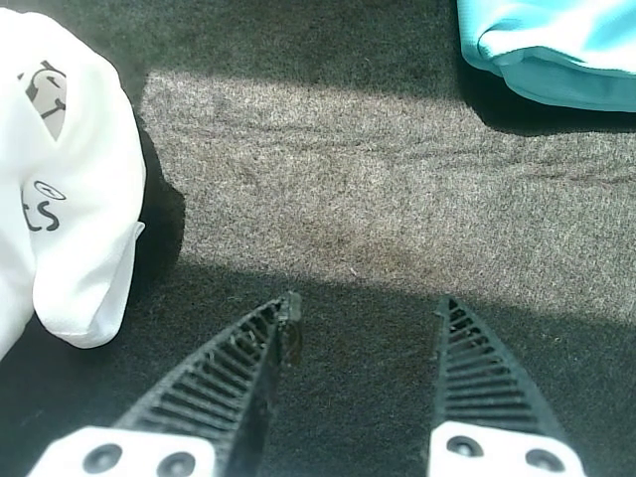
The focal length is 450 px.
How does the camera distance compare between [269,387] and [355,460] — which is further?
[355,460]

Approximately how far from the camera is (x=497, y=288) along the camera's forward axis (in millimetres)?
207

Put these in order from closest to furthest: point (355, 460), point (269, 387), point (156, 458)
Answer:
1. point (156, 458)
2. point (269, 387)
3. point (355, 460)

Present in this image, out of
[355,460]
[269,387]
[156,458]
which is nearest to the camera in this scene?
[156,458]

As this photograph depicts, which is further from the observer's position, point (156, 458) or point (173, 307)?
point (173, 307)

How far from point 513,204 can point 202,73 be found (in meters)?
0.165

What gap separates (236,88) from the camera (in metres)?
0.227

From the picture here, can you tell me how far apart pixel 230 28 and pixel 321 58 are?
1.97 inches

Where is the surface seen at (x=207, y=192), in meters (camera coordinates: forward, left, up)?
(0.216, 0.051, 0.019)

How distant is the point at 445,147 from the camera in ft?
0.722

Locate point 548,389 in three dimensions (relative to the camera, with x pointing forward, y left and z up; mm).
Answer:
(199, -103, -69)

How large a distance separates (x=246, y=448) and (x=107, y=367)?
0.136 m

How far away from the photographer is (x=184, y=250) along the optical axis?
0.210 metres

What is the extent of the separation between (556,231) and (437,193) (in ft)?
0.187

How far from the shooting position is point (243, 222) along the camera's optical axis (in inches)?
8.39

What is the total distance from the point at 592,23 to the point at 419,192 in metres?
0.101

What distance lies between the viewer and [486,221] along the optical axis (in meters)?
0.213

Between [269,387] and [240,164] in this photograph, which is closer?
[269,387]

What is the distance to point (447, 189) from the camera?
216mm

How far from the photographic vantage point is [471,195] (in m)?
0.216

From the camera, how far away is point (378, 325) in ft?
0.672

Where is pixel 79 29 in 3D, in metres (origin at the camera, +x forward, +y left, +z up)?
(0.234, 0.121, 0.105)

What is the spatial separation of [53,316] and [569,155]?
0.771 feet
